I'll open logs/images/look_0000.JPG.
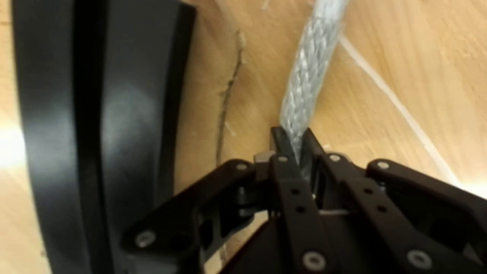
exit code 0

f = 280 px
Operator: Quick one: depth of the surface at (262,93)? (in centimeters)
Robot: 16.9
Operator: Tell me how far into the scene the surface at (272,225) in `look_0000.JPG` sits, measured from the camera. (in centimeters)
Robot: 8.8
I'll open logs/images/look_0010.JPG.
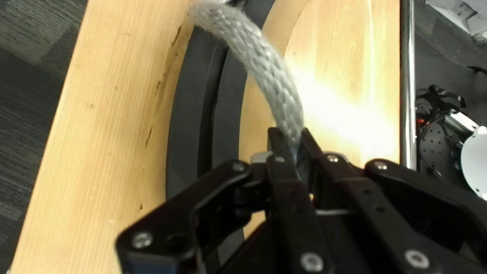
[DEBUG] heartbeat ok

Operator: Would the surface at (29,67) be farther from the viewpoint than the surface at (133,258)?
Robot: Yes.
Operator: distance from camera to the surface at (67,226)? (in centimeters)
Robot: 27.2
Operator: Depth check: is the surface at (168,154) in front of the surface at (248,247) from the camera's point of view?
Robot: No.
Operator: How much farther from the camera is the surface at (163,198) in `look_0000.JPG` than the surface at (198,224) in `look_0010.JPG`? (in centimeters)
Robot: 4.0
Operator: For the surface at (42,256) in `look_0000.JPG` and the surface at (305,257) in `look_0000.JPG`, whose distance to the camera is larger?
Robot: surface at (42,256) in `look_0000.JPG`
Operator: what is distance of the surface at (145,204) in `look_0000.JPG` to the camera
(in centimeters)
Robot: 12.5
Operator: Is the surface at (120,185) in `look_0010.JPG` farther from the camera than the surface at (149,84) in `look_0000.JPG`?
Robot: Yes.
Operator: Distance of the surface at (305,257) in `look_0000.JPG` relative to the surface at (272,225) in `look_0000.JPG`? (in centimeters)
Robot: 2.2
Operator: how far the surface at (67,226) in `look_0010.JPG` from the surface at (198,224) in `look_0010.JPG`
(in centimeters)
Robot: 24.7
